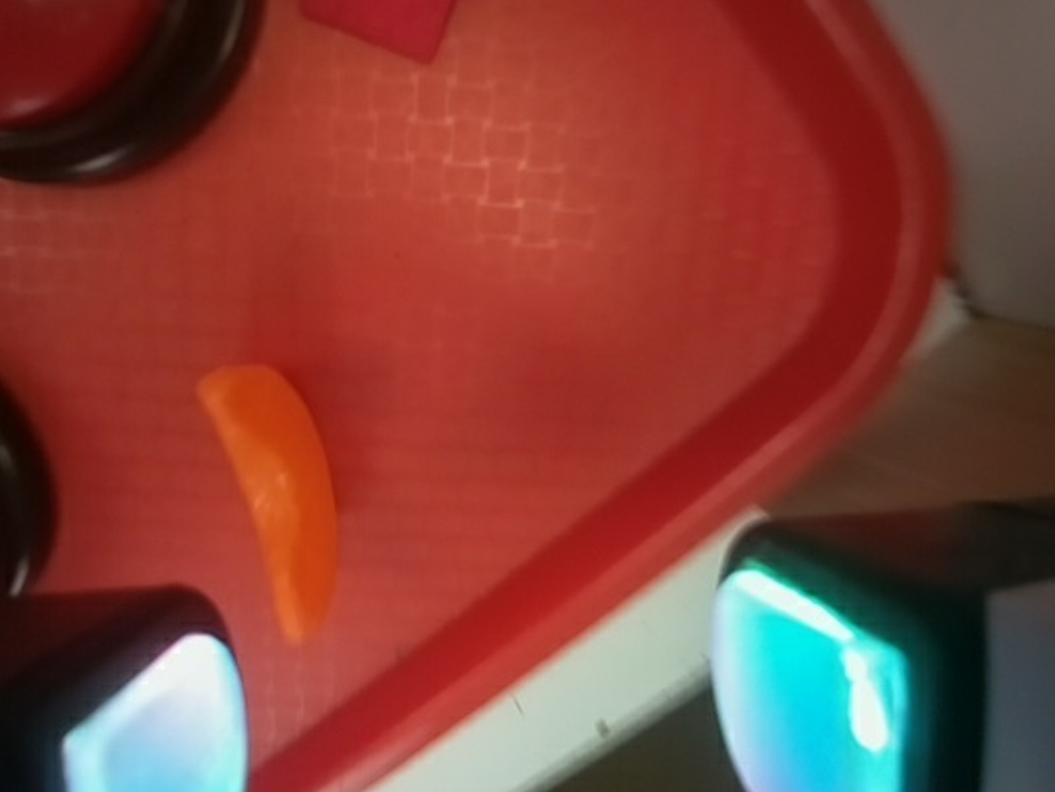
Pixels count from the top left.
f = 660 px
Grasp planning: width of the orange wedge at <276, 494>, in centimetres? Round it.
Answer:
2 centimetres
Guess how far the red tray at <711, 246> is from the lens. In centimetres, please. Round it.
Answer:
15 centimetres
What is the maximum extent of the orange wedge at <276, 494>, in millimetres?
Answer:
57 millimetres
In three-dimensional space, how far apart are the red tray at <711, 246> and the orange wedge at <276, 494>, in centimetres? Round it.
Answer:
11 centimetres
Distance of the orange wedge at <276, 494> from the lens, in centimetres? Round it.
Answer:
14 centimetres
